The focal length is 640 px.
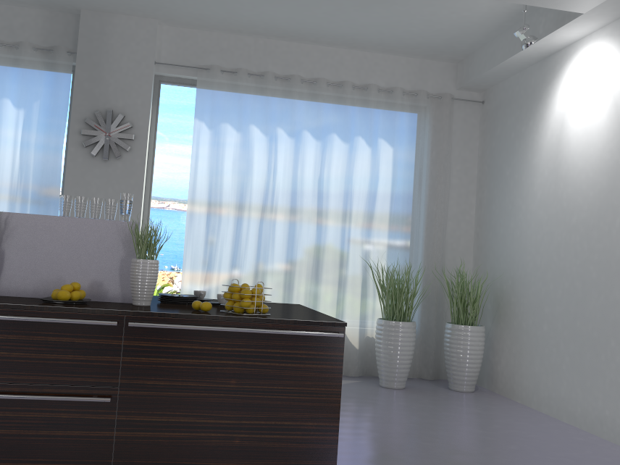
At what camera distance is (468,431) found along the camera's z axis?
477cm

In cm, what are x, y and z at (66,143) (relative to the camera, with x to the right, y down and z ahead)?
(-247, -90, 645)

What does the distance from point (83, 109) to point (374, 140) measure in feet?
9.82

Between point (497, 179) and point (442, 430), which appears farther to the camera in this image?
point (497, 179)

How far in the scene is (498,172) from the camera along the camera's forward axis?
674 centimetres

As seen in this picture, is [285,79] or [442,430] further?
[285,79]

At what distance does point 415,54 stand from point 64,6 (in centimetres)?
366

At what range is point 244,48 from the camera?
265 inches

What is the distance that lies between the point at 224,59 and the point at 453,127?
103 inches

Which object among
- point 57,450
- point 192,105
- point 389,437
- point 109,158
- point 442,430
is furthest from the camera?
point 192,105

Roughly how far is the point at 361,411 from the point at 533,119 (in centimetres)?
318

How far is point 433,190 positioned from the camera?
7.04 m

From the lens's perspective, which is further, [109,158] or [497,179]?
[497,179]

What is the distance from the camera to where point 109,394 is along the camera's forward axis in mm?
3017

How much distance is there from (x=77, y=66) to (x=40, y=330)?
403 centimetres

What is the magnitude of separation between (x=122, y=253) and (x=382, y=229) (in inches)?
151

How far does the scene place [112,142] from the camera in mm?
6240

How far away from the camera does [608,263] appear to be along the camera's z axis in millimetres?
4948

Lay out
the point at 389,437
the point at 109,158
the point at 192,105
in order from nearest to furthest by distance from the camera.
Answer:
1. the point at 389,437
2. the point at 109,158
3. the point at 192,105

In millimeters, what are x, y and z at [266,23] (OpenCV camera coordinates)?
(-437, -2082, 6356)

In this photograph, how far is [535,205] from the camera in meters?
6.00

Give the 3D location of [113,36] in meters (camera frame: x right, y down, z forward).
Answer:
(-1.96, -1.96, 6.33)

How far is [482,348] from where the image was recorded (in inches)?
250
